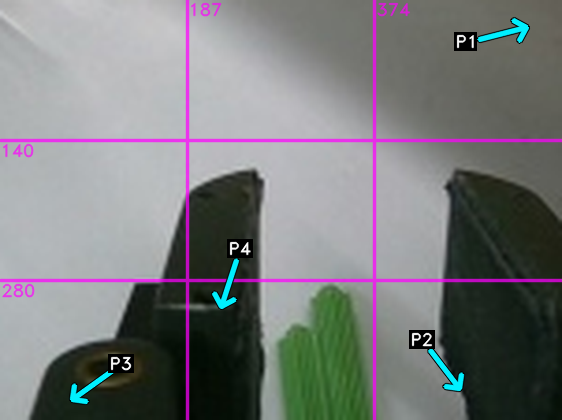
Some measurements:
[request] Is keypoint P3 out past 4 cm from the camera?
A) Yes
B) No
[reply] A
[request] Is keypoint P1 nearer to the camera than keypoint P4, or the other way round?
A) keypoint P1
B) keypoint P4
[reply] B
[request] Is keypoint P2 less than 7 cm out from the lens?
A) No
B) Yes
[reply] A
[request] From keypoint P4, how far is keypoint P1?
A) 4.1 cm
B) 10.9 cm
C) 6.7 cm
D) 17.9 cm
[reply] B
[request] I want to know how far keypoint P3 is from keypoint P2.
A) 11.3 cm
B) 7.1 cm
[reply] B
